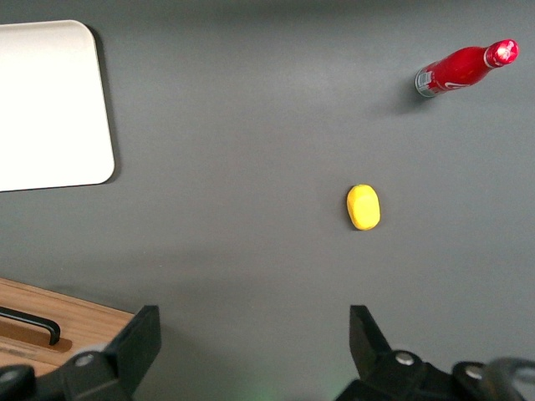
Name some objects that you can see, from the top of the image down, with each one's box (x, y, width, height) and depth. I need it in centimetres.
1. white tray: [0, 21, 115, 170], 55.1 cm
2. red bottle: [415, 39, 104, 58], 41.4 cm
3. yellow mango: [347, 184, 33, 47], 53.9 cm
4. wooden drawer: [0, 278, 133, 98], 52.9 cm

